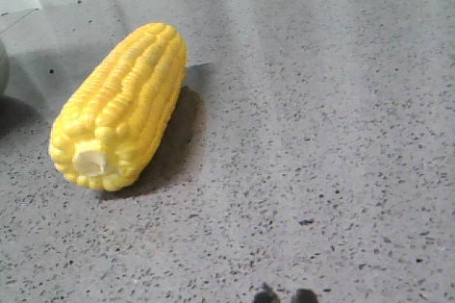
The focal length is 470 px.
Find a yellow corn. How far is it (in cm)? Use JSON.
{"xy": [108, 130], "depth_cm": 21.7}
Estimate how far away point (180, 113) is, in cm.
30.8
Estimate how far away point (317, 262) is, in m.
0.181
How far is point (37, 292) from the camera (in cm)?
20.0
